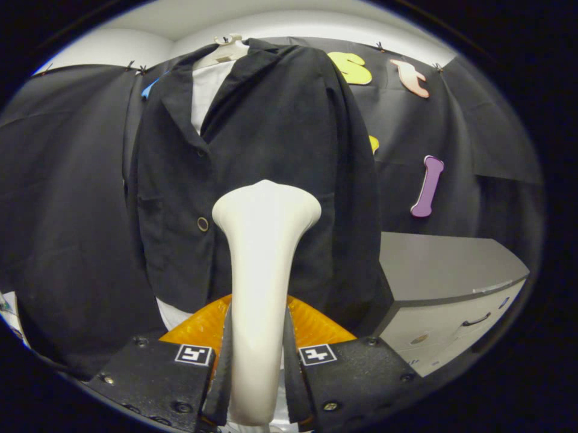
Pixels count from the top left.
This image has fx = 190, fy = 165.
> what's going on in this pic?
A gripper holds a smooth white tool-like object in front of a dark jacket hanging against a black backdrop.
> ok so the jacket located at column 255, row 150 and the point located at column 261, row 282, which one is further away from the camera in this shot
The jacket
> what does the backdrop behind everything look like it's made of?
It looks like black fabric.
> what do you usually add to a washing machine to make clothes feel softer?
Fabric softener
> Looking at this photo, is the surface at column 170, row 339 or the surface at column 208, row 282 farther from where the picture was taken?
The surface at column 208, row 282
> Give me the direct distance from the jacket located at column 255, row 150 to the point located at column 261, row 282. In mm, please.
Approx. 193 mm
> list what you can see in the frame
A dark jacket on a hanger, a smooth white object in the gripper, colorful letter shapes on black fabric, and a gray-topped cabinet.
